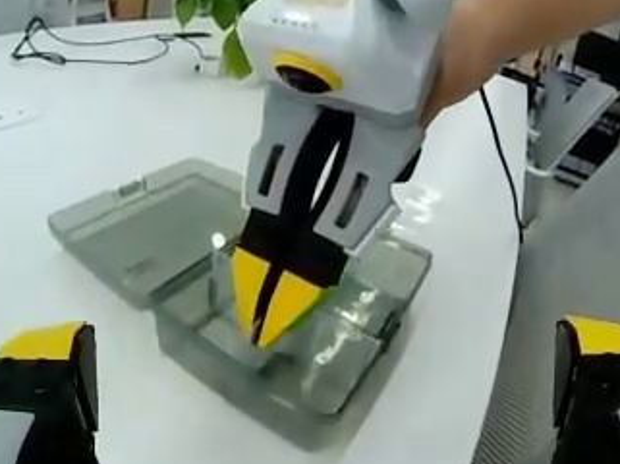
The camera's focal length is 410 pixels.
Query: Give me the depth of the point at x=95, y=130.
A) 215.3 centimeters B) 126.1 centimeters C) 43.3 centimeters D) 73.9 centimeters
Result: C) 43.3 centimeters
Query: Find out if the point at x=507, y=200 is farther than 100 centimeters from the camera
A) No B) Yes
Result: A) No
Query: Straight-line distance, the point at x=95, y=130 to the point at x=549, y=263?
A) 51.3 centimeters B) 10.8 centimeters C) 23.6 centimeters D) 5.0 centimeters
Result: A) 51.3 centimeters
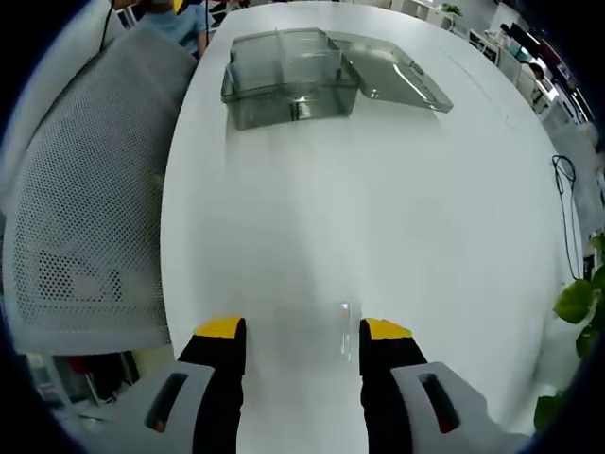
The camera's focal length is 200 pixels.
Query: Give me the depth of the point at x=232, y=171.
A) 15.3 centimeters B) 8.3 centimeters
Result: A) 15.3 centimeters
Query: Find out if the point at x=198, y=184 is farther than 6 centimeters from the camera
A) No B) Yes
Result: B) Yes
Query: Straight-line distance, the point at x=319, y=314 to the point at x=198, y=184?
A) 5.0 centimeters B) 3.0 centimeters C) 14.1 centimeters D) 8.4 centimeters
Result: C) 14.1 centimeters
